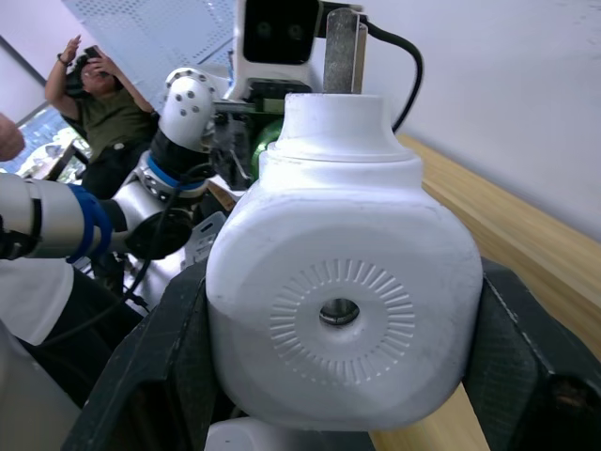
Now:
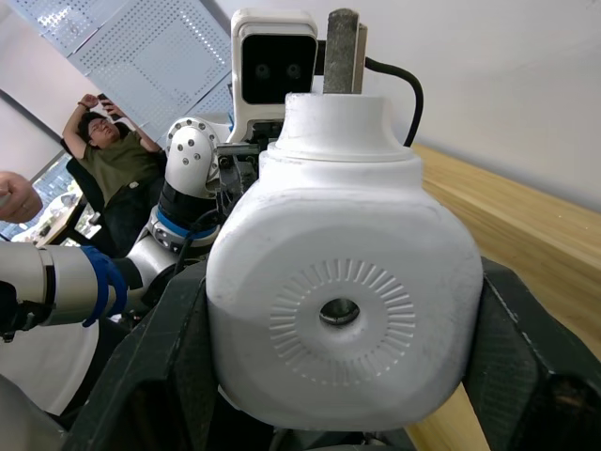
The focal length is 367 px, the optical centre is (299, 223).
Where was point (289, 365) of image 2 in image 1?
moved
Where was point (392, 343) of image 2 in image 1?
moved
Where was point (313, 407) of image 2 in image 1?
moved
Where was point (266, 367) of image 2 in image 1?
moved
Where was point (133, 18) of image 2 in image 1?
out of view
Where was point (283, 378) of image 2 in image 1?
moved
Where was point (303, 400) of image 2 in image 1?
moved
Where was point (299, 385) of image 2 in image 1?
moved
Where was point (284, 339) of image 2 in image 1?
moved
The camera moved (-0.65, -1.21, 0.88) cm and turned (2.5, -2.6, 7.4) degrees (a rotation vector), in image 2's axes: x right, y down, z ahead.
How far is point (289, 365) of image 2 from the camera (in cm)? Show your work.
Same point in image 1: it moved, so can't triangulate
Depth by eye: about 7.8 cm
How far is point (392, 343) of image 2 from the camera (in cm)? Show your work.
Same point in image 1: it moved, so can't triangulate
Depth by eye: about 7.6 cm
